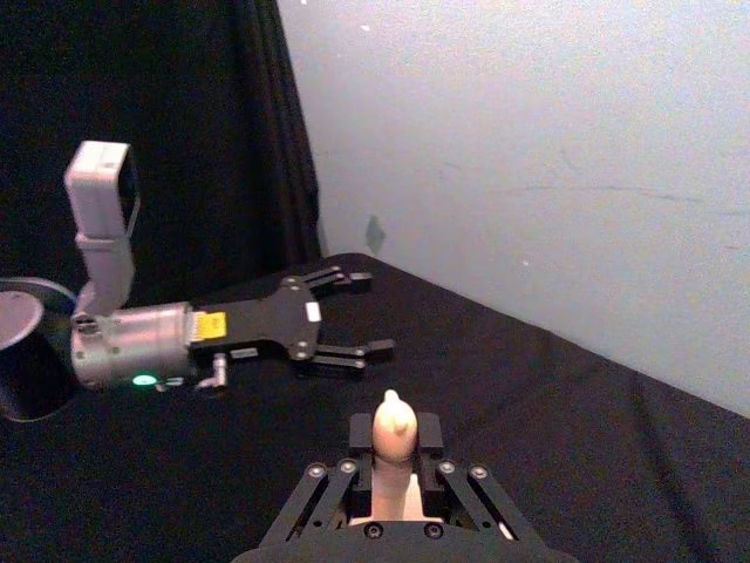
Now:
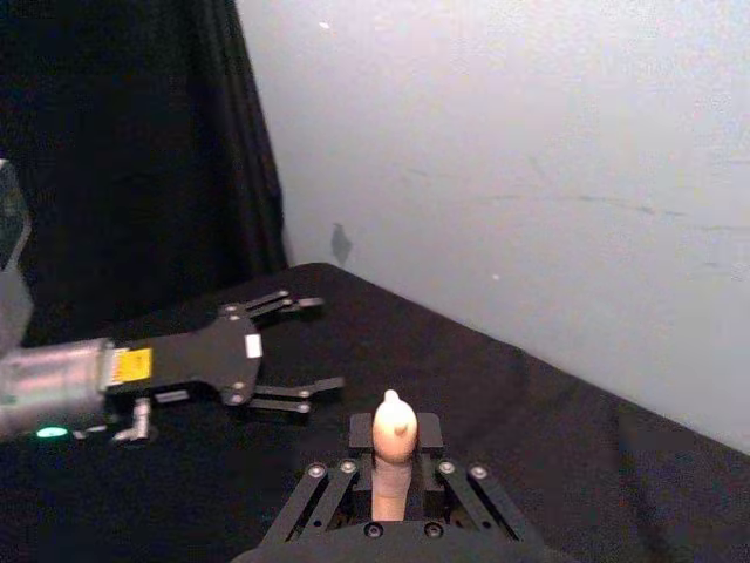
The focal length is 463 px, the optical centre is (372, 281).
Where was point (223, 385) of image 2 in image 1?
[289, 343]
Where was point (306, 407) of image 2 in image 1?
[362, 363]
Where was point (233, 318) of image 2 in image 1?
[294, 288]
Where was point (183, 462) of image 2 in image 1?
[240, 422]
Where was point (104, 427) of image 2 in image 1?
[181, 381]
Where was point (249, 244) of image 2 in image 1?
[286, 235]
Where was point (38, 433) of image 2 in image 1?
[134, 380]
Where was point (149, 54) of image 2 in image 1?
[199, 56]
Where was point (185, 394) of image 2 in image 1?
[255, 352]
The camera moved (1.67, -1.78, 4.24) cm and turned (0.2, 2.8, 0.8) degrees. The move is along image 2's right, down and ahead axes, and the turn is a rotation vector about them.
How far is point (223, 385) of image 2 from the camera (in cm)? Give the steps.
Same point in image 1: (289, 343)
Lens distortion: small
With the camera's turn undone = (289, 343) rotated by (-0.2, -2.8, -0.8) degrees = (266, 347)
Shift in x = 266 − 223 = 43 px
Pixels from centre = 266 − 372 = -106 px
Depth = (focal length × move right − pixels from centre × move ahead) / shift = (463 × 1.67 − (-106) × 4.24) / 43 = (773.21 − (-449.44)) / 43 = 1222.65 / 43 = 28.4 cm
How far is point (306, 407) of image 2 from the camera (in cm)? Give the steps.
Same point in image 1: (362, 363)
Lens distortion: small
With the camera's turn undone = (362, 363) rotated by (-0.2, -2.8, -0.8) degrees = (340, 365)
Shift in y = 365 − 407 = -42 px
Pixels from centre = 365 − 281 = 84 px
Depth = (focal length × move down − pixels from centre × move ahead) / shift = (463 × (-1.78) − 84 × 4.24) / (-42) = (-824.14 − 356.16) / (-42) = -1180.3 / (-42) = 28.1 cm
